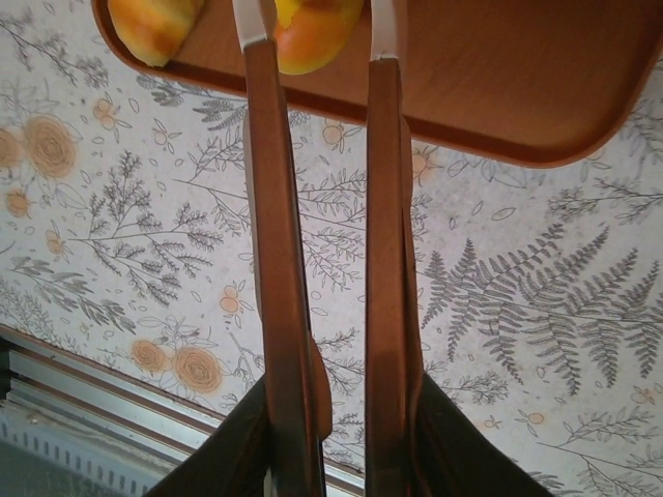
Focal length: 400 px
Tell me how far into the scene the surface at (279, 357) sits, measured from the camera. about 7.7 centimetres
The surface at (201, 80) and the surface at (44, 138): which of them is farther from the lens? the surface at (44, 138)
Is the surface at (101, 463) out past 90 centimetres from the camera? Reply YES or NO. NO
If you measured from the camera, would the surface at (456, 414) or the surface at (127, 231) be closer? the surface at (456, 414)
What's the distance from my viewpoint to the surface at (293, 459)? about 7.4 centimetres
